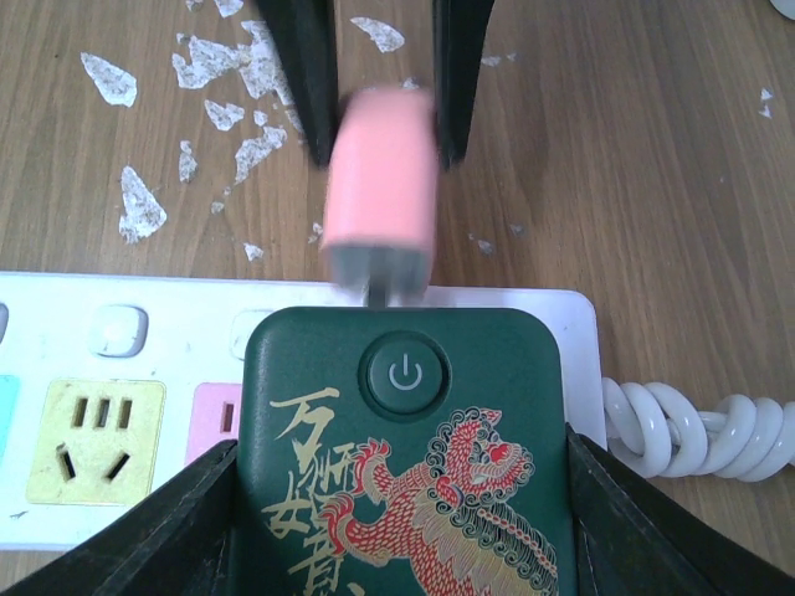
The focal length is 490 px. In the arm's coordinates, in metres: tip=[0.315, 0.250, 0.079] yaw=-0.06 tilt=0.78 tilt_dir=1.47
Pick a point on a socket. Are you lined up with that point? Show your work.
Socket: at (101, 425)
Spot straight below the gripper: (401, 466)
Offset right in the image ≈ -0.084 m
Offset up in the image ≈ 0.011 m
Image right, in the arm's axes = (cos(yaw), sin(yaw)) = (cos(-0.06), sin(-0.06)) = (0.998, -0.060)
Image up, in the arm's axes = (-sin(yaw), cos(yaw)) = (0.060, 0.998)
Move = offset right · image right + offset up · image up = -0.084 · (0.998, -0.060) + 0.011 · (0.060, 0.998) = (-0.083, 0.016) m
Target = tip + move = (0.315, 0.250) + (-0.083, 0.016) = (0.232, 0.266) m
Length of the move = √((-0.083)² + 0.016²) = 0.085 m
Lined up (within 0.02 m)? 0.085 ≥ 0.02, so no
